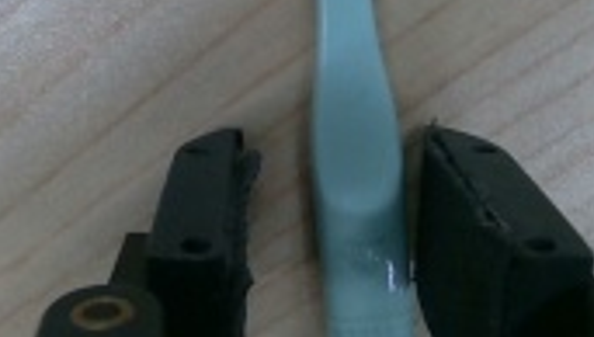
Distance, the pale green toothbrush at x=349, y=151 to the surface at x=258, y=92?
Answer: 15 mm
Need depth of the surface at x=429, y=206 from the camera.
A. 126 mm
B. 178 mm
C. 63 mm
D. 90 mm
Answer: D
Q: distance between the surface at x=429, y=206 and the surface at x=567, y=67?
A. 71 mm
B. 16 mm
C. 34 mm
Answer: C
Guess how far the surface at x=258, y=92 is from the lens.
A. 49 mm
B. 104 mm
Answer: B
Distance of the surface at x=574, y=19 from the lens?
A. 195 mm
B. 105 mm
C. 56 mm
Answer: B
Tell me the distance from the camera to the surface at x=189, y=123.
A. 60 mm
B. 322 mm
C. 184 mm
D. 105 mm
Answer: D
